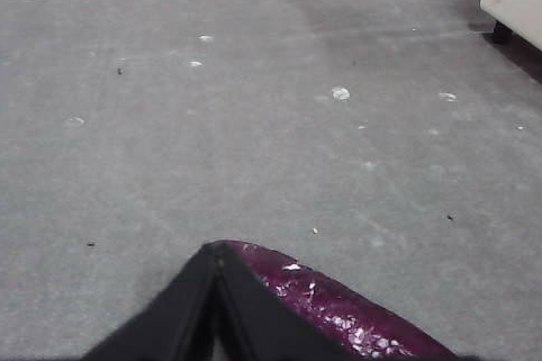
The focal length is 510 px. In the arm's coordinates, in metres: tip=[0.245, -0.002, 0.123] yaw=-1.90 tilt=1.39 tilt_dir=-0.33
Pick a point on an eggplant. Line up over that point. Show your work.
Eggplant: pixel (328, 306)
Going straight down, the gripper lands: below the picture
Gap right in the picture ≈ 0.046 m
Gap up in the picture ≈ 0.060 m
Picture right, in the arm's axes = (cos(yaw), sin(yaw)) = (cos(-1.90), sin(-1.90)) = (-0.323, -0.946)
Picture up, in the arm's axes = (-sin(yaw), cos(yaw)) = (0.946, -0.323)
Move = gap right * picture right + gap up * picture up = 0.046 * (-0.323, -0.946) + 0.060 * (0.946, -0.323) = (0.042, -0.063) m
Goal = tip + move = (0.245, -0.002) + (0.042, -0.063) = (0.287, -0.065) m
Length of the move = sqrt(0.042^2 + (-0.063)^2) = 0.076 m
Lined up before moving (within 0.02 m)? 0.076 >= 0.02, so no
